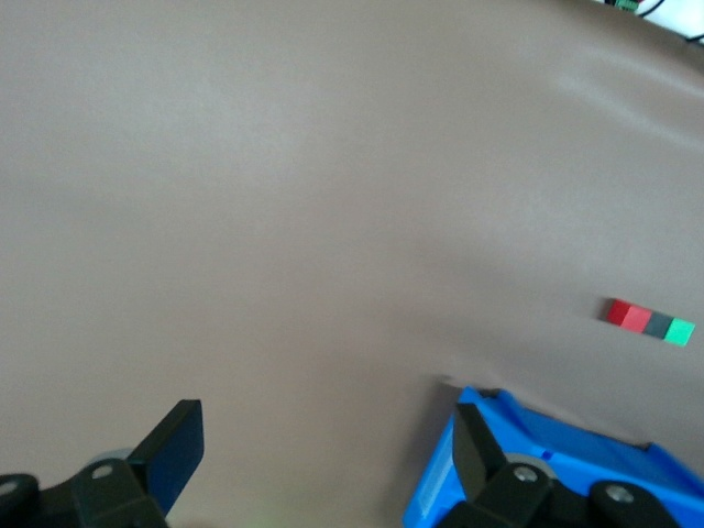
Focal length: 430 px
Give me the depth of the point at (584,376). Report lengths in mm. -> 650 mm
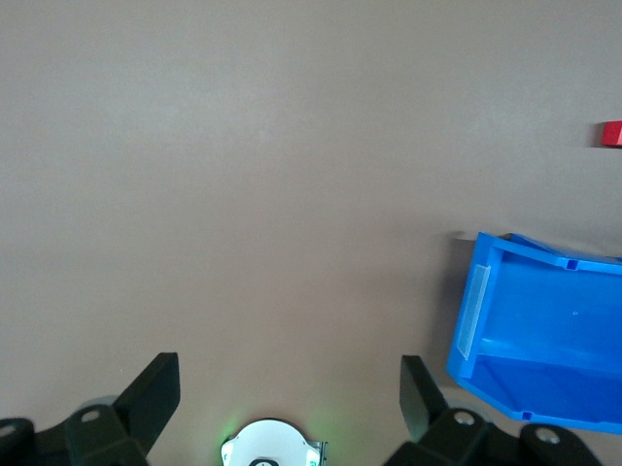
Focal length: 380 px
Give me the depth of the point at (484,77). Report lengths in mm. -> 571 mm
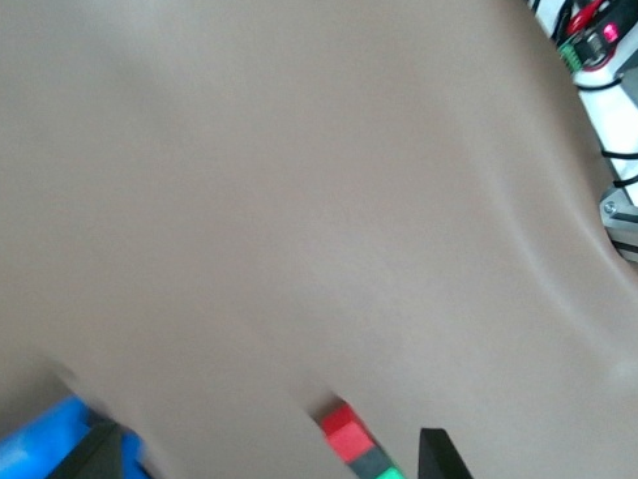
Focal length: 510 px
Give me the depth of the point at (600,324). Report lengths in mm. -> 505 mm
